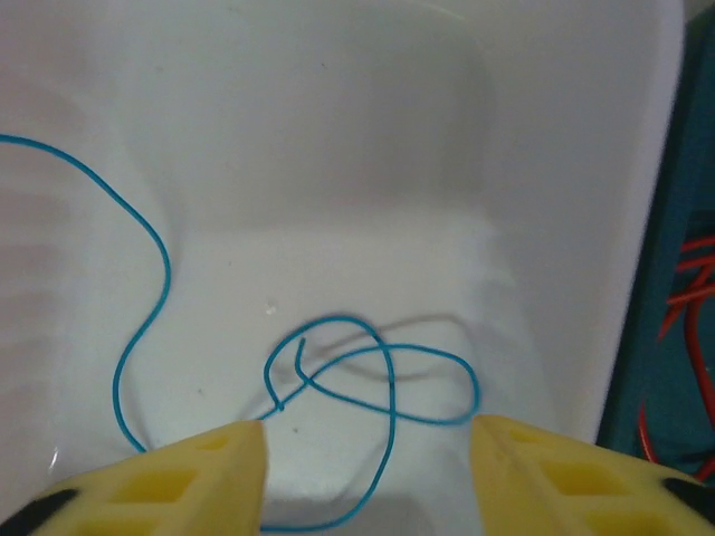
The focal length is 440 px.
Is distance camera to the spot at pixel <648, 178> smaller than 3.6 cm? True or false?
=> false
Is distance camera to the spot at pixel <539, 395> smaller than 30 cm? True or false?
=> true
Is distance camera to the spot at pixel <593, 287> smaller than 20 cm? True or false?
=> true
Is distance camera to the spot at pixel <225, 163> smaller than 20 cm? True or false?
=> true
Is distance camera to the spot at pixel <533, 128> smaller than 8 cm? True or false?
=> false
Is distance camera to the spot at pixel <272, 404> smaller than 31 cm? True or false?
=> true
